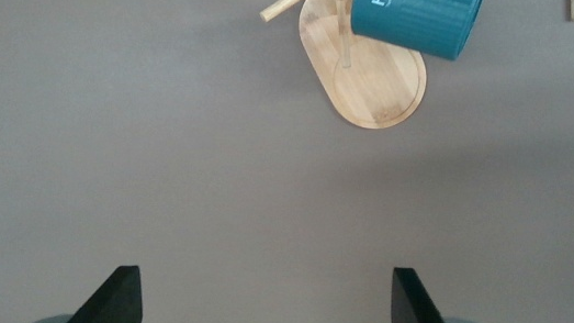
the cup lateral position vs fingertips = 0.11 meters to the right
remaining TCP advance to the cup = 0.20 meters
